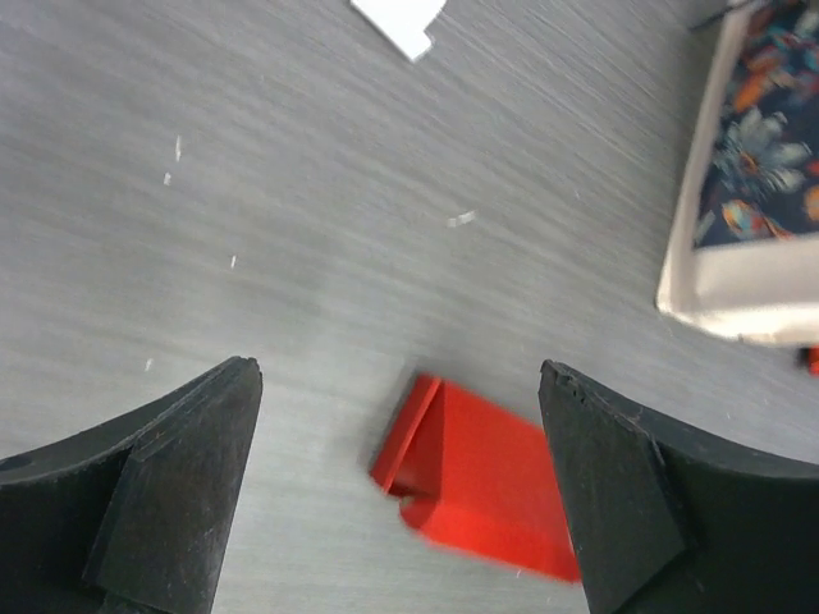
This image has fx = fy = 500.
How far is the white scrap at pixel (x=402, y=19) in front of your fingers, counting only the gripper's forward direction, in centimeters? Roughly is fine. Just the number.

26

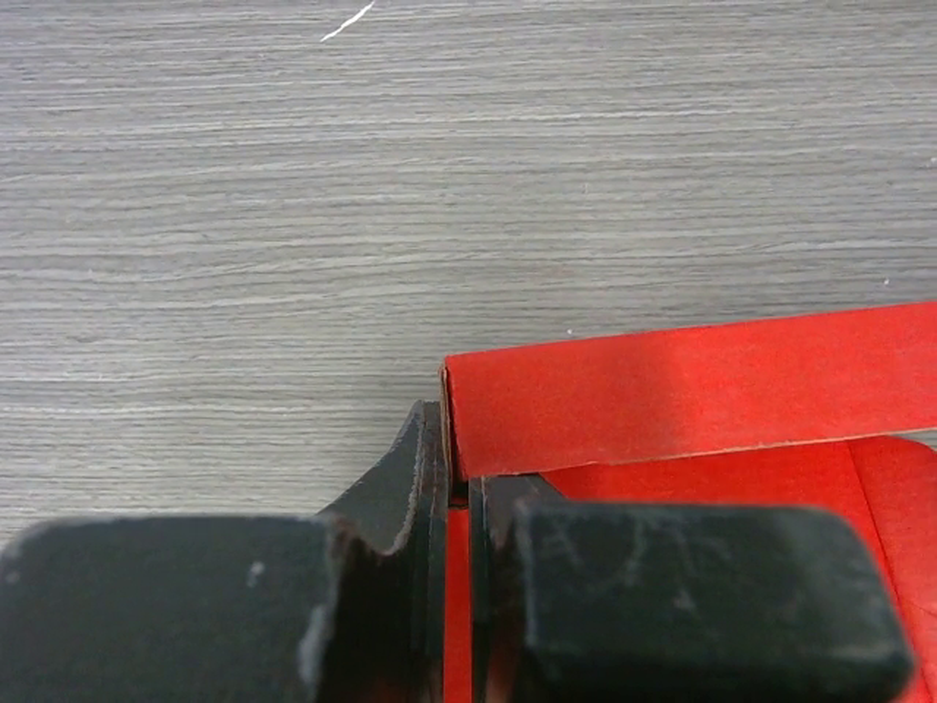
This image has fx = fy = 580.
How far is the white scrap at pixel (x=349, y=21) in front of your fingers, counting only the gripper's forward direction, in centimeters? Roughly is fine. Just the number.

16

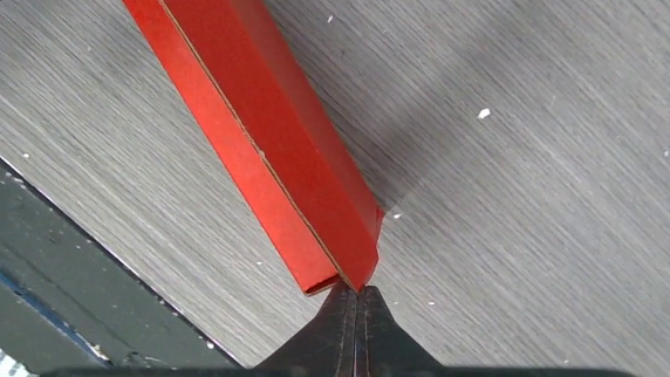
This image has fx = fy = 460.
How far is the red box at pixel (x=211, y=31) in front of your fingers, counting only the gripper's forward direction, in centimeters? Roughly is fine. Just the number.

5

